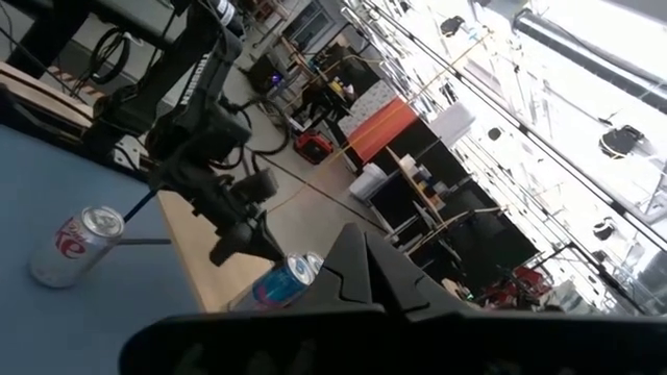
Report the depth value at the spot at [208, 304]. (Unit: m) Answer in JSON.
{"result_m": 0.47}
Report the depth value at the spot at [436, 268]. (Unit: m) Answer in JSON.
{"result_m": 3.30}
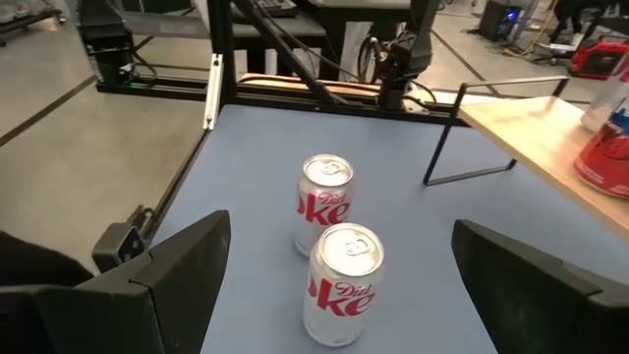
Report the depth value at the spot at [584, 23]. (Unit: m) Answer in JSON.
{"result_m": 4.07}
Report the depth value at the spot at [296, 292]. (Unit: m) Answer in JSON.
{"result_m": 0.36}
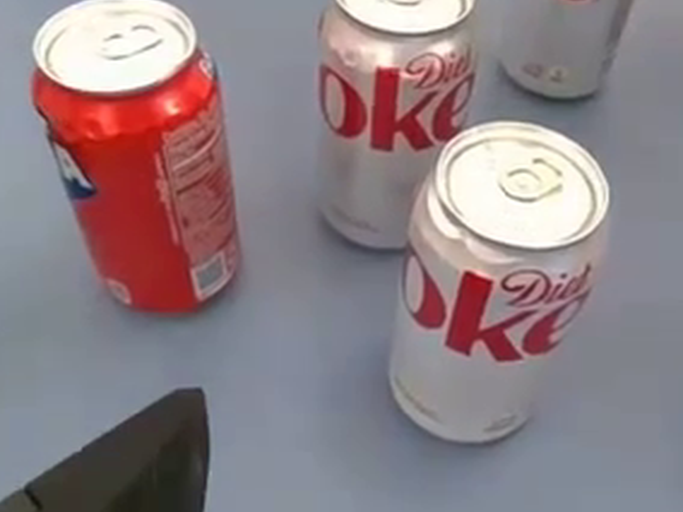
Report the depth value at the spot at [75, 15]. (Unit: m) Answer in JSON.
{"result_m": 0.29}
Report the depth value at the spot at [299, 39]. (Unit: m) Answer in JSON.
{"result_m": 0.48}
